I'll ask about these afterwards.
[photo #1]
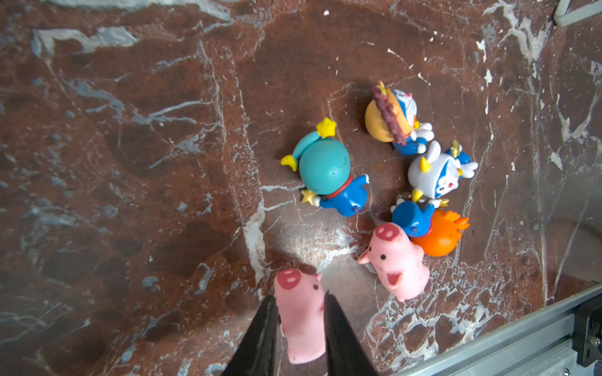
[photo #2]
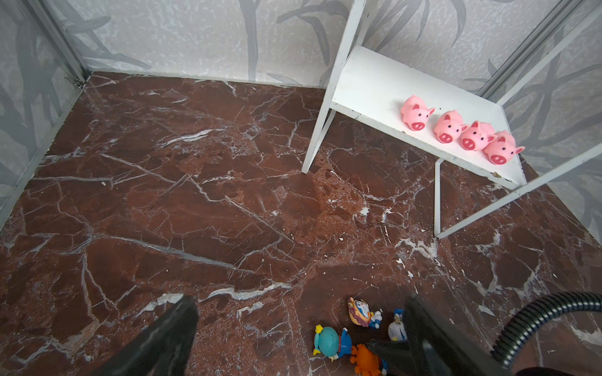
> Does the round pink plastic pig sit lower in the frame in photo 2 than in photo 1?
no
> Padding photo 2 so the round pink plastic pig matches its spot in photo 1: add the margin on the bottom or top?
top
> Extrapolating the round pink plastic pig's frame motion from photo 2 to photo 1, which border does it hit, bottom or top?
bottom
